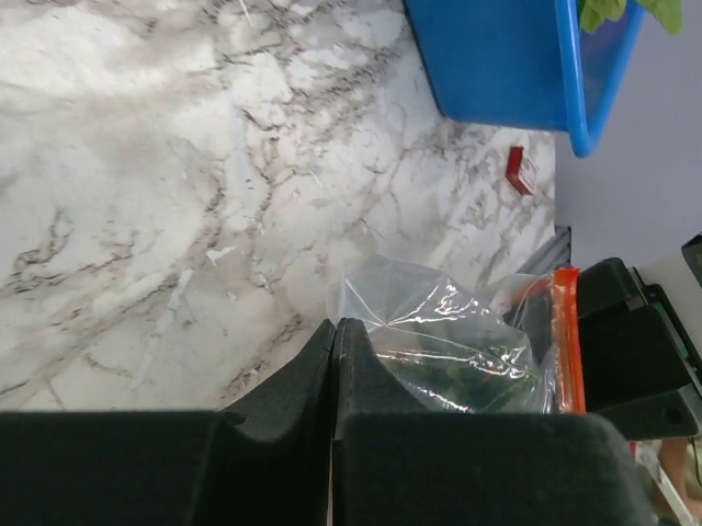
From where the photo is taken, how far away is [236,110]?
255mm

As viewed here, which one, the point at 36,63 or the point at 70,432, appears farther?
the point at 36,63

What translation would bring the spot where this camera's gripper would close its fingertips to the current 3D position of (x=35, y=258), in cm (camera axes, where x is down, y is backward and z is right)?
(-2.2, -3.9, -12.0)

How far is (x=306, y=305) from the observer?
12.39 inches

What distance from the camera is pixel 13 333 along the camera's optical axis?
18.5 centimetres

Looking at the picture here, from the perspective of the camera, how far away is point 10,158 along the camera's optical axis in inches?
7.02

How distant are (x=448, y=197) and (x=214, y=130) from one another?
0.871ft

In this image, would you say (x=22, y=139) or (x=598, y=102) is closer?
(x=22, y=139)

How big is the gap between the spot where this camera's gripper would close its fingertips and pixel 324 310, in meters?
0.18

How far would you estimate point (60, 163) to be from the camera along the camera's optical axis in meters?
0.19

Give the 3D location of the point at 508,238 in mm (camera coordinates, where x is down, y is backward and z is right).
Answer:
(-31, -596, 199)

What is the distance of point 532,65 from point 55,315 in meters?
0.32

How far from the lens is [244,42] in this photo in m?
0.25

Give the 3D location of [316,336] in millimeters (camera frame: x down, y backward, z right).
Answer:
(19, -124, -9)

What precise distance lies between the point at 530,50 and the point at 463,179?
0.17 m

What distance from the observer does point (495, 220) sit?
0.56 m

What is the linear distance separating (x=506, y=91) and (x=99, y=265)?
0.30m

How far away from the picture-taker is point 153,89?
0.22 m

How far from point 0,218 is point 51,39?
71 millimetres

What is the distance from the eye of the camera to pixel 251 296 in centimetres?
27.6

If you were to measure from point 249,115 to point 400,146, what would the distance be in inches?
6.03

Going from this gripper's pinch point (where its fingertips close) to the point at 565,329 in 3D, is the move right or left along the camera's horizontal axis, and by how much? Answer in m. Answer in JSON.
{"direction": "right", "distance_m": 0.111}

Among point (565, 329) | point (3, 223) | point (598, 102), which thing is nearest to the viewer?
point (3, 223)

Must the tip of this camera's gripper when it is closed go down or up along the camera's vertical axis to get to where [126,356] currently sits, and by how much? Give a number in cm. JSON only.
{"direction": "down", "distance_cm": 2.3}

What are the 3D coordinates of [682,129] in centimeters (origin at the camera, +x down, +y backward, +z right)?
(-18.5, -64.3, 46.0)

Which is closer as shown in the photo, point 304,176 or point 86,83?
point 86,83

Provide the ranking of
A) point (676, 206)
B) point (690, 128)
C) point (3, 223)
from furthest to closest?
point (676, 206)
point (690, 128)
point (3, 223)
